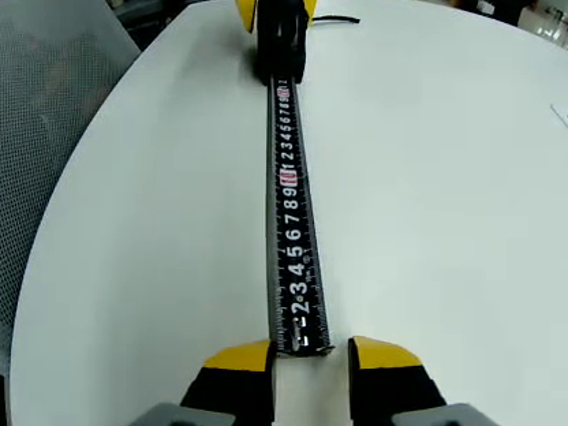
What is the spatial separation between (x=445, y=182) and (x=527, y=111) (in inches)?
8.18

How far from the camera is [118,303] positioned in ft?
0.477

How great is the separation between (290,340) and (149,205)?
0.430 feet

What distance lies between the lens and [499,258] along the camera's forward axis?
0.145 meters

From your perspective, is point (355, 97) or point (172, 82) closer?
point (355, 97)

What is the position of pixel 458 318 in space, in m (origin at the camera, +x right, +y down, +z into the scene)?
(0.093, 0.059, 0.129)

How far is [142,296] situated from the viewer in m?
0.148

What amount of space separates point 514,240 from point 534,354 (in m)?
0.080

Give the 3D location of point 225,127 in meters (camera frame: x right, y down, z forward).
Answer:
(-0.048, -0.068, 0.224)

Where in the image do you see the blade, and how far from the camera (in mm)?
[290,208], 159 mm

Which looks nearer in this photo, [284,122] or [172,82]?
[284,122]

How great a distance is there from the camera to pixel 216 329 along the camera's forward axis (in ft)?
0.449

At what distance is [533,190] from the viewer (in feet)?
0.567

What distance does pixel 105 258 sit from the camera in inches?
6.37

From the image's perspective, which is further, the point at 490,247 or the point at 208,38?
the point at 208,38

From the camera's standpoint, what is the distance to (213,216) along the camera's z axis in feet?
0.576

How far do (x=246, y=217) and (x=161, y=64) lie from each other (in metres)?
0.269

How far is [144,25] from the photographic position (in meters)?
1.188
